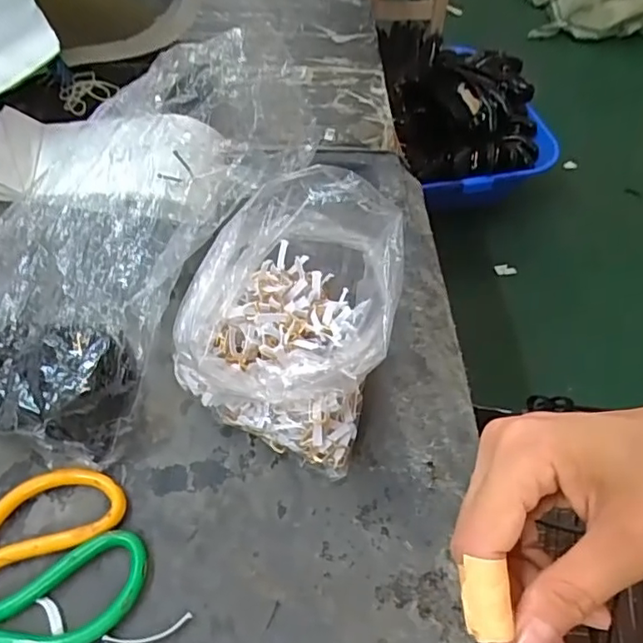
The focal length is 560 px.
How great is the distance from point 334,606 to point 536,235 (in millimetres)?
1396

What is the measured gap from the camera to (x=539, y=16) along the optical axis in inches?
82.34

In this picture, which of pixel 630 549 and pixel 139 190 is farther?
pixel 139 190

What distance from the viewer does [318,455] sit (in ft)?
1.151

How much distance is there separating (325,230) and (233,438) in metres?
0.153

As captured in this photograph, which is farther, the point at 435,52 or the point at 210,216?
the point at 435,52

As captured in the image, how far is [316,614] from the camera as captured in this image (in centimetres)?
30.6

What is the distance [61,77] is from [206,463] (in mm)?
422

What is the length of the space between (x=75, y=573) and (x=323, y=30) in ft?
1.946

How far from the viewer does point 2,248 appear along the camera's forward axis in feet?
1.186

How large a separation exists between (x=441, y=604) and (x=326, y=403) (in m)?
0.135

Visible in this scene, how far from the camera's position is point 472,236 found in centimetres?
149.5

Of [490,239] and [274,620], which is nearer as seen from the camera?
[274,620]

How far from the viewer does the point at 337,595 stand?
12.30 inches

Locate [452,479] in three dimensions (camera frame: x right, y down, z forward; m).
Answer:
(0.084, 0.103, 0.356)

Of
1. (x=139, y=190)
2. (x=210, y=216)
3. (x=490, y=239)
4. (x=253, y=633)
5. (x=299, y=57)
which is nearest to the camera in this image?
(x=253, y=633)

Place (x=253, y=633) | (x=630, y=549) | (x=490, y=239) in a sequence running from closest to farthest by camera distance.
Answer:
(x=630, y=549) → (x=253, y=633) → (x=490, y=239)

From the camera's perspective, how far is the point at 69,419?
13.11 inches

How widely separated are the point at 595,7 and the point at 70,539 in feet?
7.798

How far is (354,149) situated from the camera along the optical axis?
51.9cm

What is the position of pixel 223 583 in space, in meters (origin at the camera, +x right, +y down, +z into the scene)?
(-0.058, 0.154, 0.313)

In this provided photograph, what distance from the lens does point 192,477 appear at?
352 millimetres

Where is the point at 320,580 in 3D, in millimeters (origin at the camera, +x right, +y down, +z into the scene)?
(-1, 153, 317)
